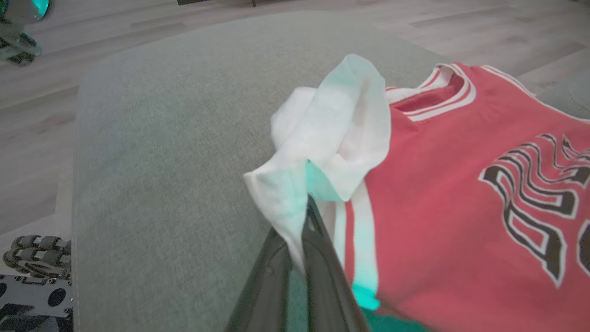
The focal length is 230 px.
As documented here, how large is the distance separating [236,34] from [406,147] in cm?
35.0

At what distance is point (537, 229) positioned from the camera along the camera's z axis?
0.411ft

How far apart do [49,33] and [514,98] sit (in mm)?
2414

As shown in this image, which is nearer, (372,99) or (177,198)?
(372,99)

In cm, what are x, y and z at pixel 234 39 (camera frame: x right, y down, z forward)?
(-9.5, -22.6, 34.9)

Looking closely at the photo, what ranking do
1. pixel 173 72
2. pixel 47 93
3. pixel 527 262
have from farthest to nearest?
1. pixel 47 93
2. pixel 173 72
3. pixel 527 262

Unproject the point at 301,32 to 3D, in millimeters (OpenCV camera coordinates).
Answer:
(10, -249, 368)

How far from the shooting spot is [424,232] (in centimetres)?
12.1

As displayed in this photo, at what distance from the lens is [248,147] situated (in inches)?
7.69

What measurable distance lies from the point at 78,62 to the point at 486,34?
2.44 m

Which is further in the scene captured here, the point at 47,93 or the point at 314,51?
the point at 47,93

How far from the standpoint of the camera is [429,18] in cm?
159.8

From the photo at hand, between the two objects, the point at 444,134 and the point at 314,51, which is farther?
the point at 314,51

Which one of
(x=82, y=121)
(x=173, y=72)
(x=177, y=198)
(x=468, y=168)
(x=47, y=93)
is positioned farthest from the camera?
(x=47, y=93)

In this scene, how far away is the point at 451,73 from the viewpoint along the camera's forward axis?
0.21 m

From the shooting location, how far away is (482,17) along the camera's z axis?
1.67m

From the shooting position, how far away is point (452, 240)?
0.12 m

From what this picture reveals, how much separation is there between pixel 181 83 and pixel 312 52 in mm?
178

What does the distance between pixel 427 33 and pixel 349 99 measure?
1750 mm

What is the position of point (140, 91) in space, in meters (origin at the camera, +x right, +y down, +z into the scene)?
(-0.184, -0.111, 0.266)

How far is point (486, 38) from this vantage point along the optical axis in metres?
1.39

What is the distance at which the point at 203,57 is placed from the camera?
31.1cm

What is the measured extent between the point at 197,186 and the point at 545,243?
0.23 metres
